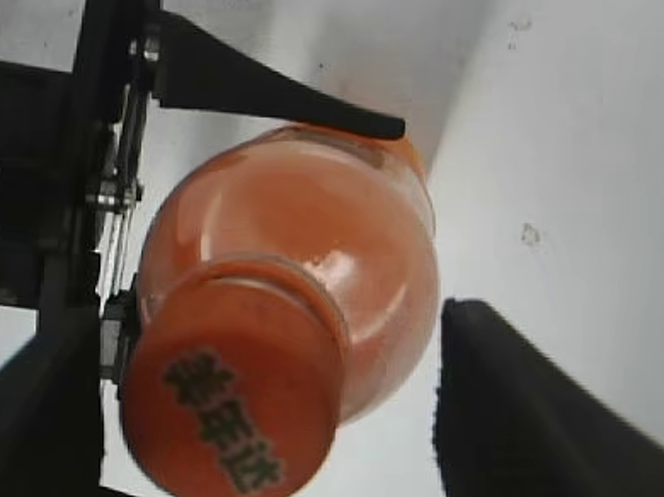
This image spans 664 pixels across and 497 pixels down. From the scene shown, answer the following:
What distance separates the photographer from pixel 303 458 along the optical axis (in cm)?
11.3

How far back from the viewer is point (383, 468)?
369 mm

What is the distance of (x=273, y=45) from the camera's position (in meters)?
0.34

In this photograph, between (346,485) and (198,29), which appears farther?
(346,485)

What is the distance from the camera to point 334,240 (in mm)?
153

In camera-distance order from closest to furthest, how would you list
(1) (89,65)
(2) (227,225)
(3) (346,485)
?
(2) (227,225), (1) (89,65), (3) (346,485)

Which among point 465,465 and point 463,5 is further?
point 463,5

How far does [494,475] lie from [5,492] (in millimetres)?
52

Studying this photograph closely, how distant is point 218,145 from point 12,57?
99 mm

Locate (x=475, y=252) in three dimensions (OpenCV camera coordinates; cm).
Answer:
(5.9, 0.2, 34.8)

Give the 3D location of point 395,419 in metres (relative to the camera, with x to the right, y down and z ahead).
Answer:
(0.027, 0.073, 0.365)

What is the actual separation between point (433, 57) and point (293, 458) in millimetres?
251

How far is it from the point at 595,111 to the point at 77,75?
0.21 m

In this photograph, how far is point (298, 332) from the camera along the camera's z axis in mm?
111

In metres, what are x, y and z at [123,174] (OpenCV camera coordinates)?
(-0.055, -0.019, 0.217)

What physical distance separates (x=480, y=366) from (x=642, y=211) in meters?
0.26

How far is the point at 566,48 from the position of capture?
331 millimetres

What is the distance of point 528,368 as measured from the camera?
0.10 metres

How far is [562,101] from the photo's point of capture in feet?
1.10

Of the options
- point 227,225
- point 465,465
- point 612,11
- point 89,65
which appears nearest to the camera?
point 465,465

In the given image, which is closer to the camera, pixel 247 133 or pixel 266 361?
pixel 266 361

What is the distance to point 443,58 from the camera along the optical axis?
1.103ft

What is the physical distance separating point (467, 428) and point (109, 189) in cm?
13.1
